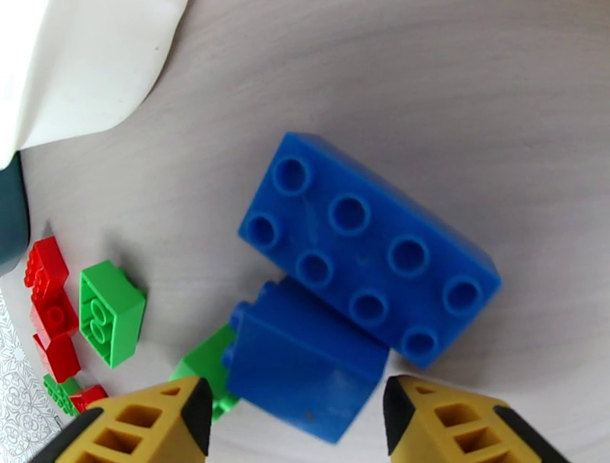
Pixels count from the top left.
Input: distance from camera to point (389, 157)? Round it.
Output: Estimated at 3 inches.
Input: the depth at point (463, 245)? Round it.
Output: That's 3 inches.
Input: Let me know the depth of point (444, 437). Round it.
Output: Around 2 inches.
